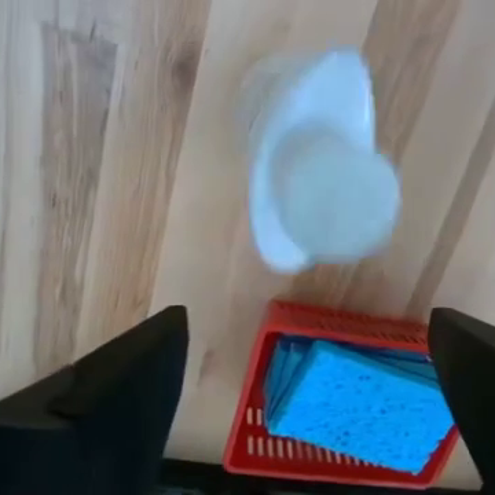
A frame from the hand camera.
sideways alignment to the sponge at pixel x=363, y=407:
Right 4.3 centimetres.
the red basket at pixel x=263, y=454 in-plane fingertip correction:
Left 1.8 centimetres and down 17.6 centimetres.
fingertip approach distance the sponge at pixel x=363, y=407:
12.0 centimetres.
